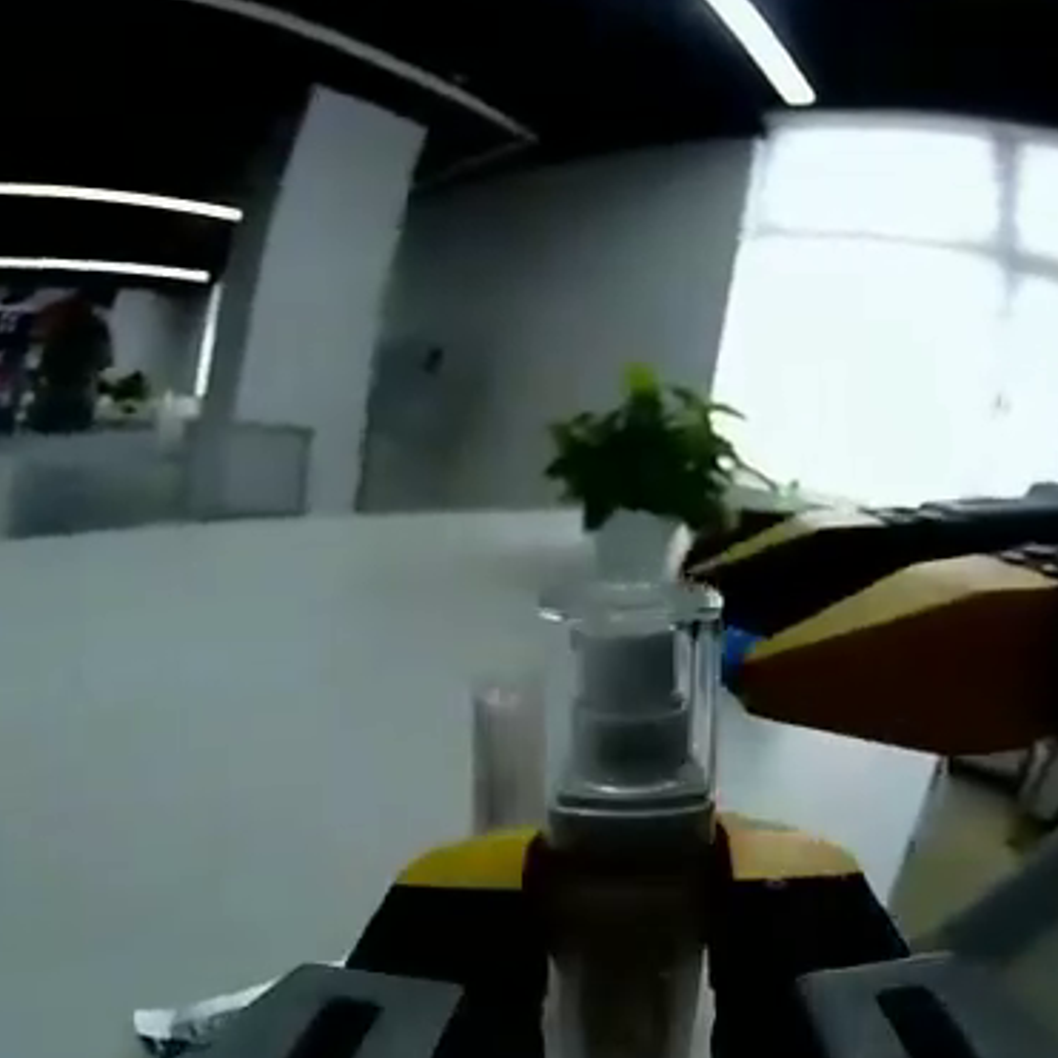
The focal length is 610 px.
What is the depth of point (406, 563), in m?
0.933
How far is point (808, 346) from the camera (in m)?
2.172
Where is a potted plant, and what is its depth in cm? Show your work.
Location: (648, 466)
Edge pixels: (608, 411), (696, 530)
Span in pixels = √((696 − 608)² + (530 − 411)²) = 148 px
Actual span ≈ 25.5 cm
Distance from the camera = focal length × actual span ÷ span in pixels = 610 × 25.5 ÷ 148 = 105.1 cm
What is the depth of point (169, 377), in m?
4.241
